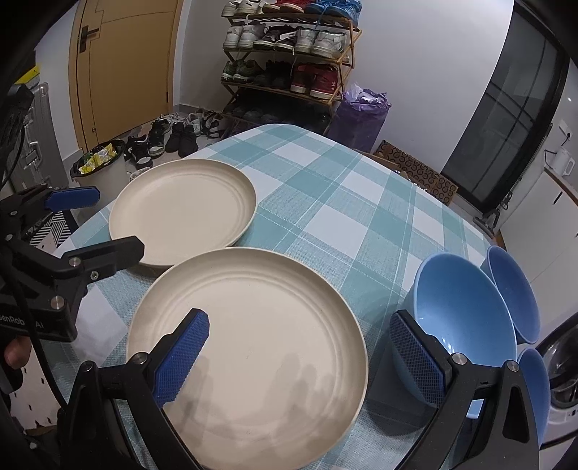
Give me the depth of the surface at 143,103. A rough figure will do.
119 cm
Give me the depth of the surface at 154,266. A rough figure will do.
19 cm
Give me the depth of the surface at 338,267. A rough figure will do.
26 cm
